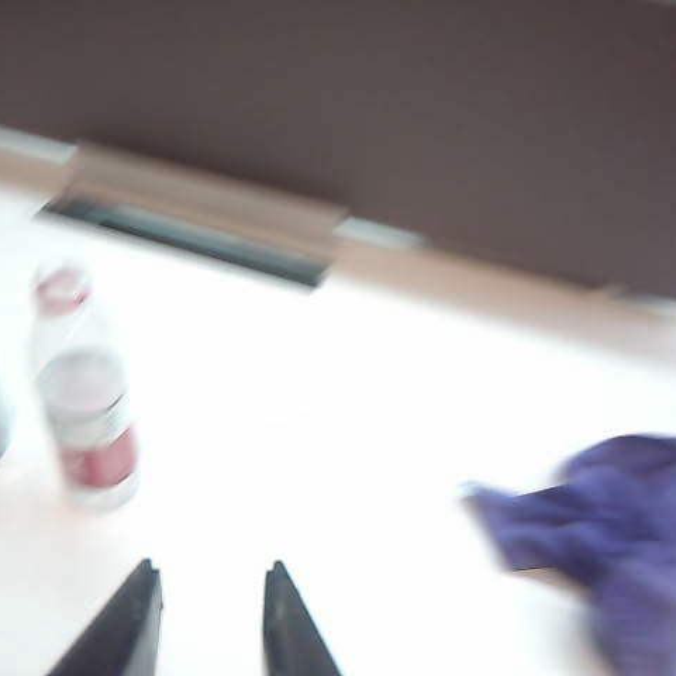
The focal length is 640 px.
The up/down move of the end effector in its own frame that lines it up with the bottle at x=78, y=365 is 14.6 cm down.
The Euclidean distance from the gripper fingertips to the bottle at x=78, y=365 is 33.1 cm.
